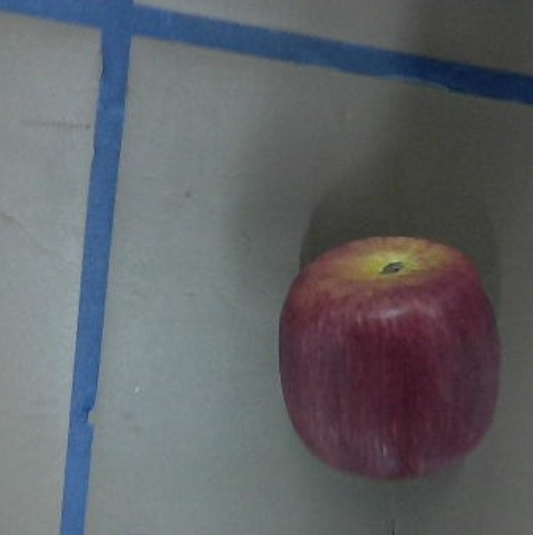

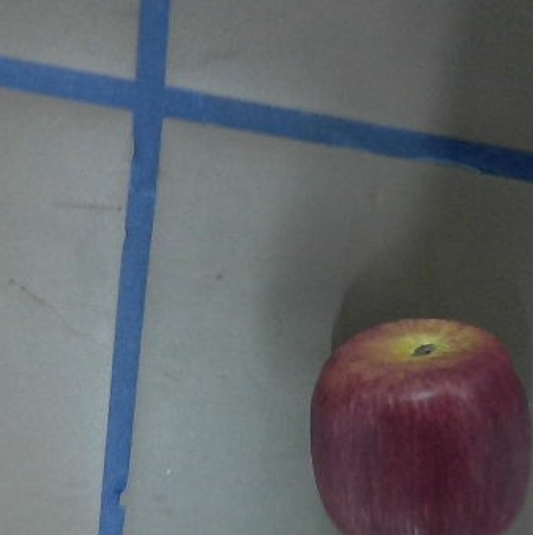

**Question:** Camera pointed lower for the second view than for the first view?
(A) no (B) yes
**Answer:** (A) no

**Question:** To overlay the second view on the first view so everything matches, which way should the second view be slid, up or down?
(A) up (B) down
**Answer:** (A) up

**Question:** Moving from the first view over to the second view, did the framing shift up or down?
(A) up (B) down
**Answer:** (A) up

